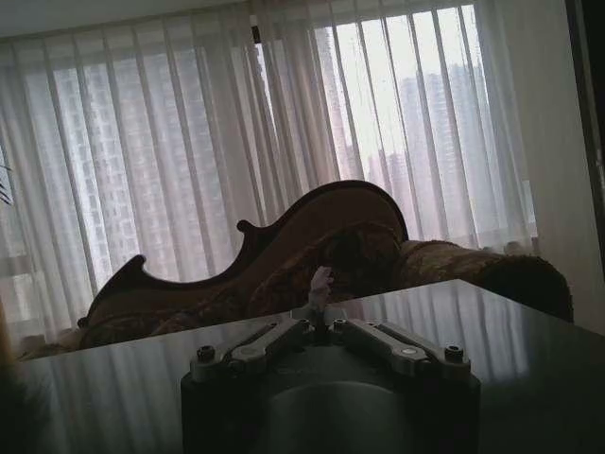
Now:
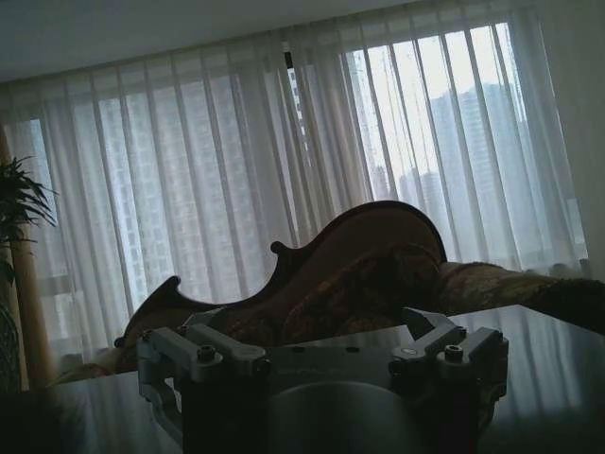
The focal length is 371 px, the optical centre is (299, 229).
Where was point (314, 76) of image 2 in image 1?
[282, 52]
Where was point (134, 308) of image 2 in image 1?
[98, 288]
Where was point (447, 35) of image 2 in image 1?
[415, 15]
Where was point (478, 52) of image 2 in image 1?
[444, 33]
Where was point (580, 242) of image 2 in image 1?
[532, 221]
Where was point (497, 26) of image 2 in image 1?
[463, 7]
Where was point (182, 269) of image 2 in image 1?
[149, 248]
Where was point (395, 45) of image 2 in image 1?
[364, 23]
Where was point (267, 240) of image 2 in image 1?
[234, 219]
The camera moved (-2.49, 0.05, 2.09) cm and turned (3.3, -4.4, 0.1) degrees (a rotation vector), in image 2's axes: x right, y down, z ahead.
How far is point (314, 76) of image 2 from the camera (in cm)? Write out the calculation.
Match in image 1: (282, 52)
Lens distortion: small
Corrected for the turn = (282, 52) rotated by (-3.3, 4.4, -0.1) degrees = (310, 78)
Parallax in x = 310 - 314 = -4 px, too small to triangulate
Depth by eye ≈ 244.3 cm
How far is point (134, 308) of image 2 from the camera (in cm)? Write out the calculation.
Match in image 1: (98, 288)
Lens distortion: small
Corrected for the turn = (98, 288) rotated by (-3.3, 4.4, -0.1) degrees = (132, 308)
Parallax in x = 132 - 134 = -2 px, too small to triangulate
Depth by eye ≈ 238.7 cm
